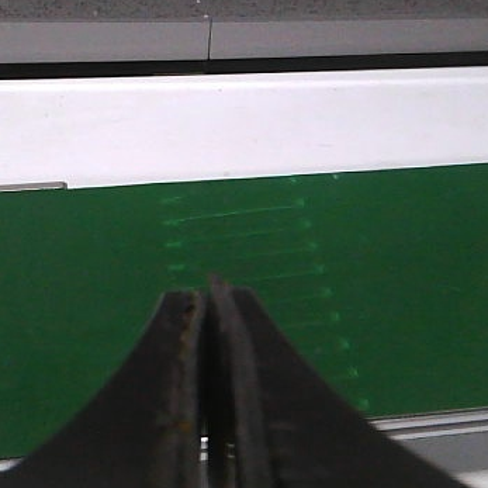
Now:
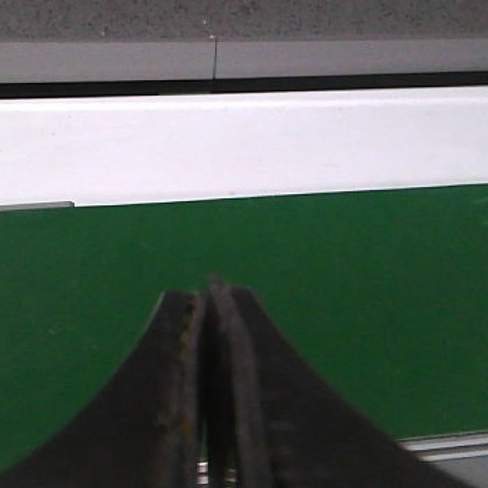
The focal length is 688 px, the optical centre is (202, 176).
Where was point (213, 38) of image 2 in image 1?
[207, 18]
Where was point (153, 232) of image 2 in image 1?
[146, 212]
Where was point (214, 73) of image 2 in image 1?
[208, 54]
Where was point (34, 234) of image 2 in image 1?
[26, 214]
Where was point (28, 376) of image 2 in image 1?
[21, 355]
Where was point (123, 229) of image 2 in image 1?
[115, 210]
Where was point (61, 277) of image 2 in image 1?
[53, 257]
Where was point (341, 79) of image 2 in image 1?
[336, 60]
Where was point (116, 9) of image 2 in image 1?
out of view
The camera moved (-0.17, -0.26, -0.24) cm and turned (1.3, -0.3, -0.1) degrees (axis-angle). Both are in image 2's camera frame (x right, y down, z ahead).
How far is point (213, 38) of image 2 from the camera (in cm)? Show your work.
Same point in image 1: (207, 18)
Lens distortion: small
With the camera's turn undone = (207, 18) rotated by (-1.3, 0.3, 0.1) degrees = (211, 34)
Disparity in y = 34 - 38 = -4 px, too small to triangulate
Depth by eye ~ 54.3 cm
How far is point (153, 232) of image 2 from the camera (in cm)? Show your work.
Same point in image 1: (146, 212)
Lens distortion: small
With the camera's turn undone = (146, 212) rotated by (-1.3, 0.3, 0.1) degrees = (149, 228)
Disparity in x = 149 - 153 = -4 px, too small to triangulate
Depth by eye ~ 37.8 cm
